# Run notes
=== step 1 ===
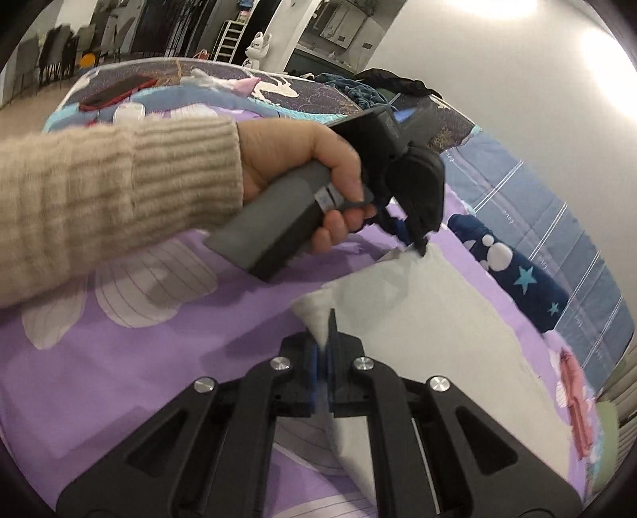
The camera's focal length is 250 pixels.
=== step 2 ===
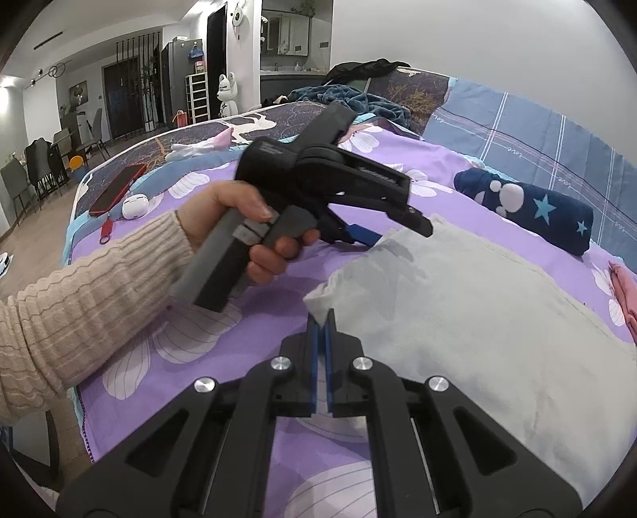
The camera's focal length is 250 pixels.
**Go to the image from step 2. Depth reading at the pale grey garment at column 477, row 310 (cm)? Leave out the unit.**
18.7

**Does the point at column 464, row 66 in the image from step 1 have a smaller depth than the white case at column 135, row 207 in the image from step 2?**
No

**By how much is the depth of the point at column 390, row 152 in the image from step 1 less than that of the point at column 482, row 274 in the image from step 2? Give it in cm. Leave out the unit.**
8.8

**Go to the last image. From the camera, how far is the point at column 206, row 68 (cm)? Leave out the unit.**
294.2

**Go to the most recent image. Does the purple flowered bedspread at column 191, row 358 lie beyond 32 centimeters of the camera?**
No

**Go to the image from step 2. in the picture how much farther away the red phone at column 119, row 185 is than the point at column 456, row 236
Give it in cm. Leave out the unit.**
9.4

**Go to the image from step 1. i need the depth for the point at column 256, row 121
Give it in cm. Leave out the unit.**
11.9

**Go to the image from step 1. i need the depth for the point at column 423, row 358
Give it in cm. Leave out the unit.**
16.0

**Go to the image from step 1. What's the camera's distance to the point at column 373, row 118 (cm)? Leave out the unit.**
12.2

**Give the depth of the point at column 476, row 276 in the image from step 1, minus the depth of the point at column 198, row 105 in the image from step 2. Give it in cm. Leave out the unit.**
-289.7

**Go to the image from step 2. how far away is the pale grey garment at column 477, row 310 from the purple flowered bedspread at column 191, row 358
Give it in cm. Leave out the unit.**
25.0

